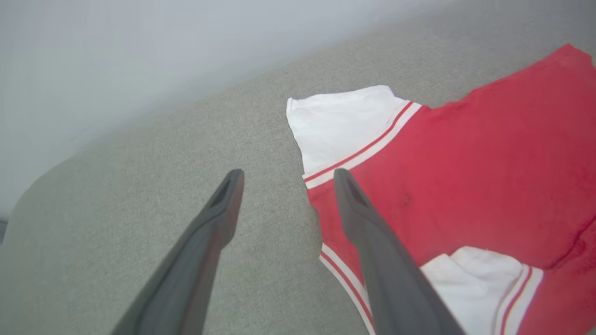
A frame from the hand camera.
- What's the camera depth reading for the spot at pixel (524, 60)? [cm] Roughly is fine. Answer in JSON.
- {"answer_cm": 32}
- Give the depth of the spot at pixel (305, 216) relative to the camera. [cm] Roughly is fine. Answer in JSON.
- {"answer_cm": 24}
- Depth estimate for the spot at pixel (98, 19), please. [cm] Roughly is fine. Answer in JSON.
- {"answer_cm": 34}
